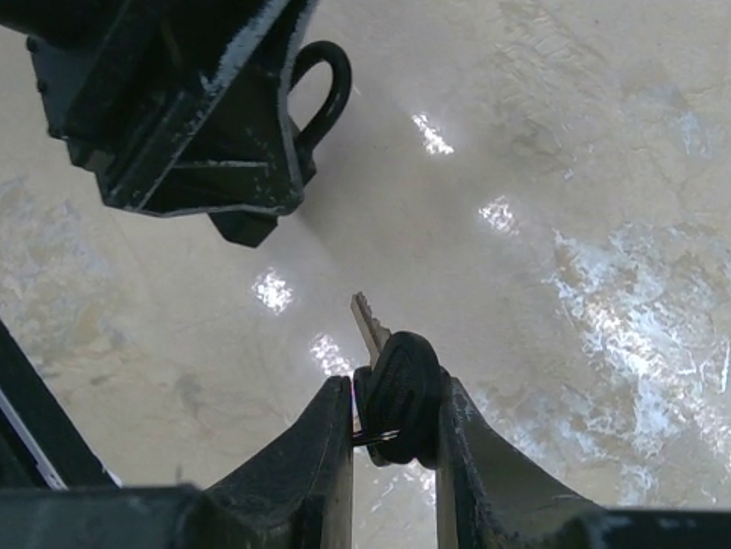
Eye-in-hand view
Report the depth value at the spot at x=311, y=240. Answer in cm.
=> about 32.1 centimetres
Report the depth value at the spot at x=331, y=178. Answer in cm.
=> about 32.3 centimetres
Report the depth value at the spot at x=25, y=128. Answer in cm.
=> about 39.2 centimetres
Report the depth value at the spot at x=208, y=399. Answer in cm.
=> about 32.7 centimetres
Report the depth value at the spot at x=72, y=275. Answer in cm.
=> about 36.5 centimetres
